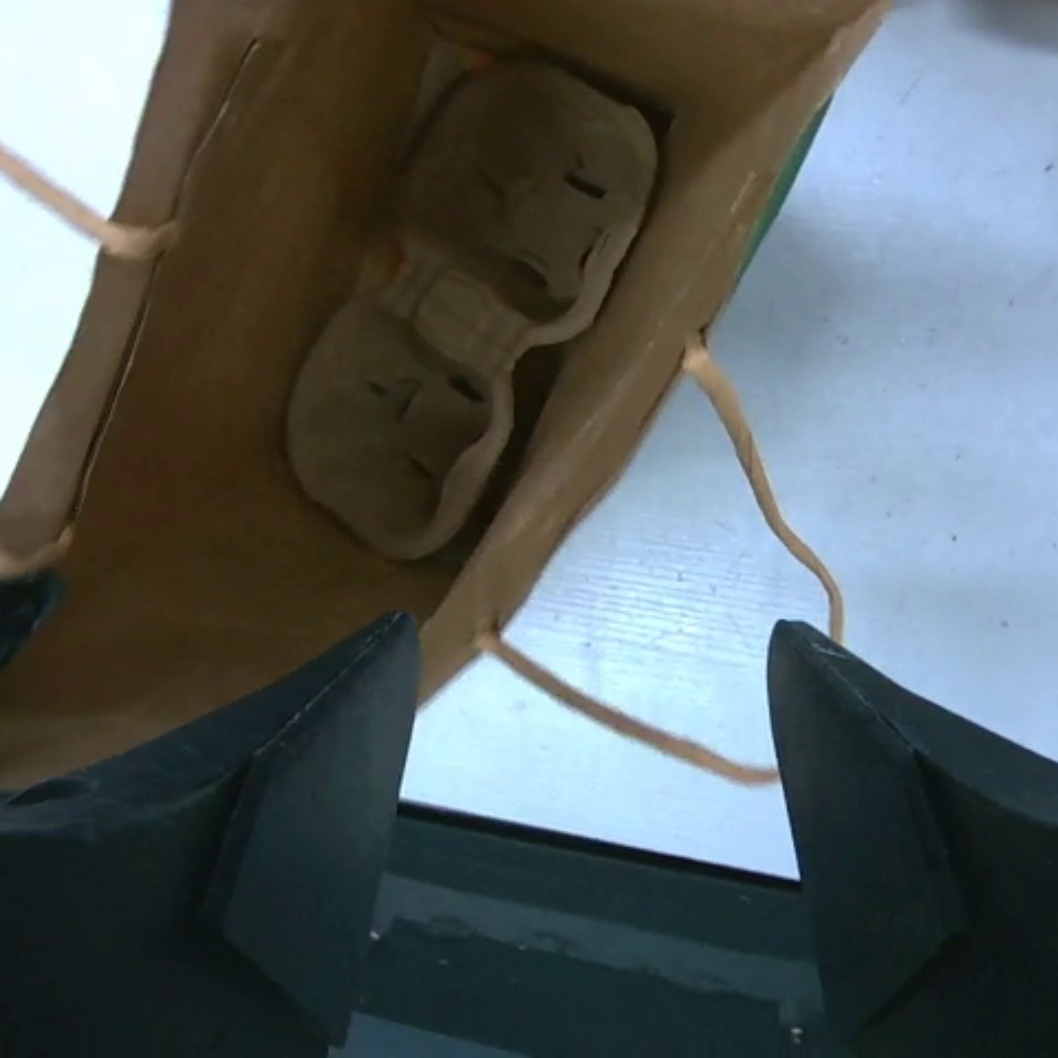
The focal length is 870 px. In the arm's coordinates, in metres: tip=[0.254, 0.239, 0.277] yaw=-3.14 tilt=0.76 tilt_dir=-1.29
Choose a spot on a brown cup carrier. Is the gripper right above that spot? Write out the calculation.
Brown cup carrier: at (530, 177)
Where the gripper would land: (744, 482)
Gap right in the image ≈ -0.080 m
Gap up in the image ≈ 0.126 m
Image right, in the arm's axes = (cos(yaw), sin(yaw)) = (cos(-3.14), sin(-3.14)) = (-1.000, -0.002)
Image up, in the arm's axes = (-sin(yaw), cos(yaw)) = (0.002, -1.000)
Move = gap right × image right + gap up × image up = -0.080 × (-1.000, -0.002) + 0.126 × (0.002, -1.000) = (0.080, -0.126) m
Goal = tip + move = (0.254, 0.239) + (0.080, -0.126) = (0.334, 0.113) m
Length of the move = √(0.080² + (-0.126)²) = 0.149 m
Lined up (within 0.02 m)? 0.149 ≥ 0.02, so no
